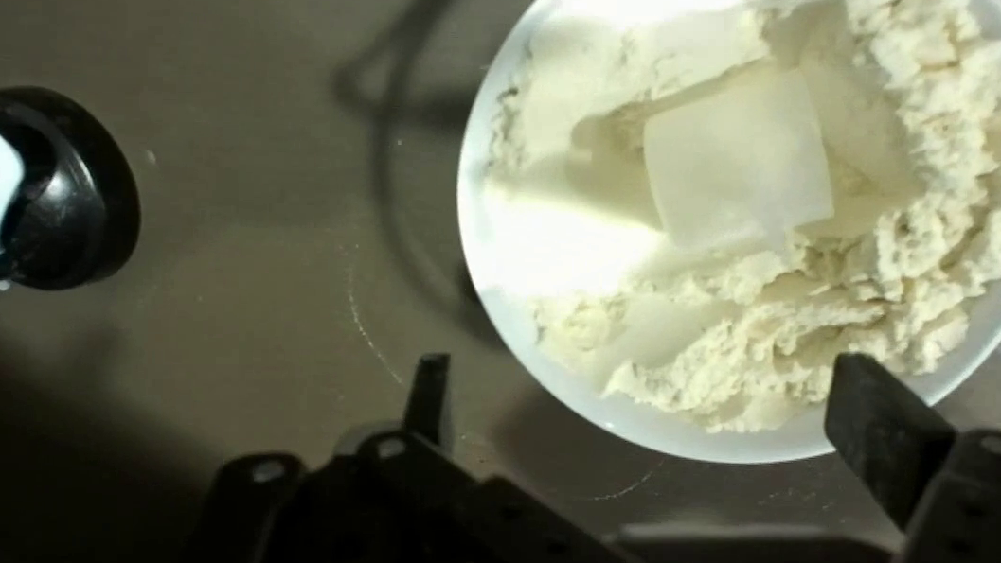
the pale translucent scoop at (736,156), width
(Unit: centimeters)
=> 4.8 centimeters wide.
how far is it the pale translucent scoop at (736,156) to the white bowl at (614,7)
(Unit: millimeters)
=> About 54 millimeters apart.
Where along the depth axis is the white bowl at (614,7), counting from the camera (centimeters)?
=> Estimated at 19.2 centimeters.
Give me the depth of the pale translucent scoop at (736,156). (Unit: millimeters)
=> The camera is 201 millimeters from the pale translucent scoop at (736,156).
